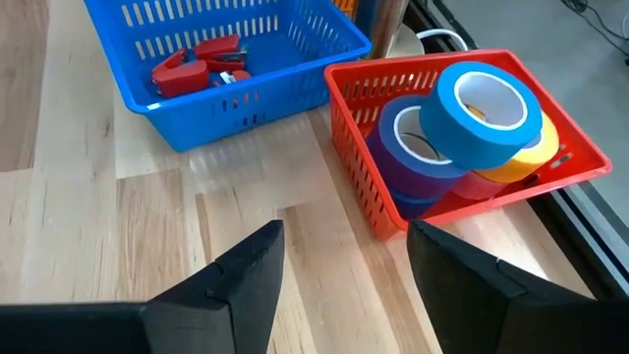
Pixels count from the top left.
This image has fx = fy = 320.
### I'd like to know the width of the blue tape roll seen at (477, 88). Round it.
~5 cm

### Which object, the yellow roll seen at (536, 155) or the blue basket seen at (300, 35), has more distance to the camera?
the blue basket

